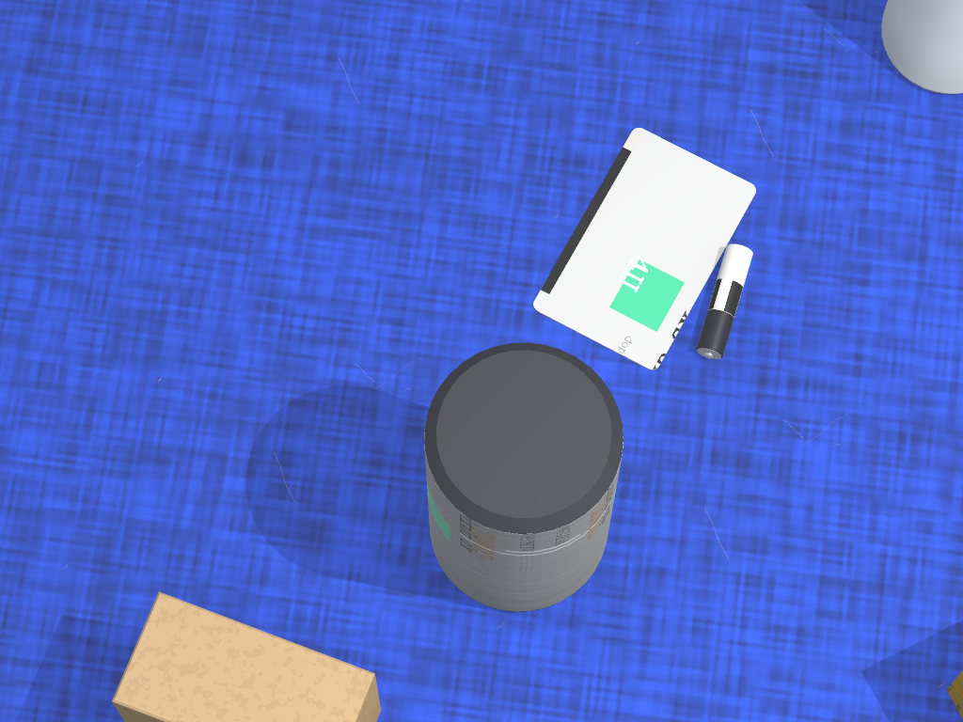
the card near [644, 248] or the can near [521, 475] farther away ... The card.
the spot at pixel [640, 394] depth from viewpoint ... 104.6 cm.
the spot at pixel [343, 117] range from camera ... 108.1 cm.
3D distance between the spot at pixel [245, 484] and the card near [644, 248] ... 17.8 cm.
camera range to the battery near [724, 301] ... 104.6 cm.
